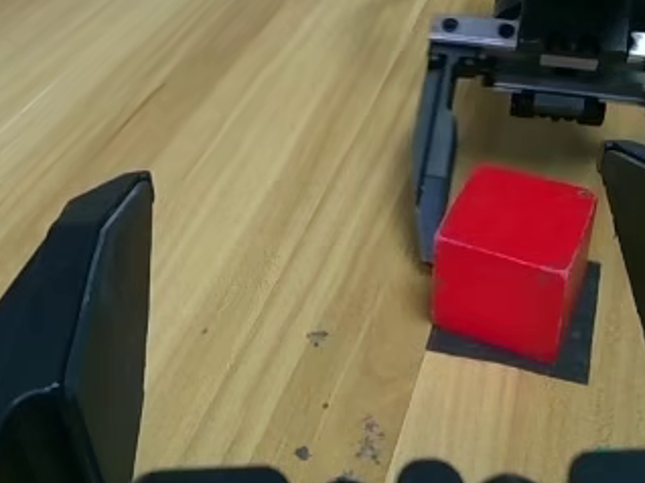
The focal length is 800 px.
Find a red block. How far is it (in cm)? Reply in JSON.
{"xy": [512, 248], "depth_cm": 23.4}
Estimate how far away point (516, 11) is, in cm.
29.4
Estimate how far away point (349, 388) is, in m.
0.247
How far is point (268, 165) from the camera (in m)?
0.343
